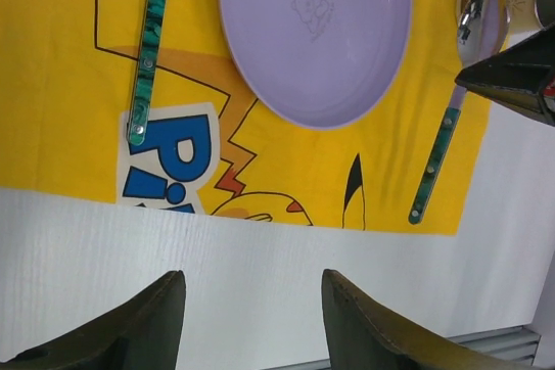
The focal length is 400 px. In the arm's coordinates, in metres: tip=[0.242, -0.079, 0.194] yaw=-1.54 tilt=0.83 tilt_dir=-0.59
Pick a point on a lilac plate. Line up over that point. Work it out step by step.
Lilac plate: pixel (318, 47)
Where the gripper would land: (125, 207)
Gap right in the image ≈ 0.175 m
Gap up in the image ≈ 0.127 m
Image right, in the arm's axes = (cos(yaw), sin(yaw)) = (cos(-1.54), sin(-1.54)) = (0.031, -1.000)
Image up, in the arm's axes = (-sin(yaw), cos(yaw)) = (1.000, 0.031)
Move = gap right · image right + gap up · image up = 0.175 · (0.031, -1.000) + 0.127 · (1.000, 0.031) = (0.132, -0.171) m
New position = tip + move = (0.242, -0.079) + (0.132, -0.171) = (0.374, -0.250) m
Distance to move = √(0.132² + (-0.171)²) = 0.216 m
Lined up before moving (within 0.02 m)? 0.216 ≥ 0.02, so no
